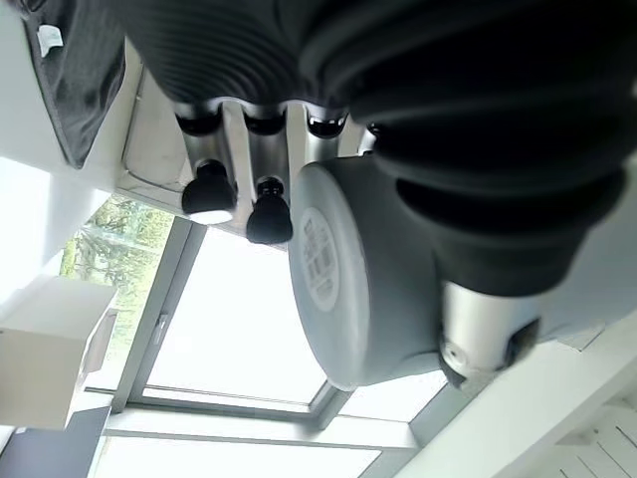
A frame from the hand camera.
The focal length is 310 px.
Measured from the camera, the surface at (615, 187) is 6 centimeters away.
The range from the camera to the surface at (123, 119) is 62 centimeters.
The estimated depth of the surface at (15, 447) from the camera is 68 centimeters.
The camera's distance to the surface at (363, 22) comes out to 5 centimeters.
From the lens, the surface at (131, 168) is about 74 centimeters away.
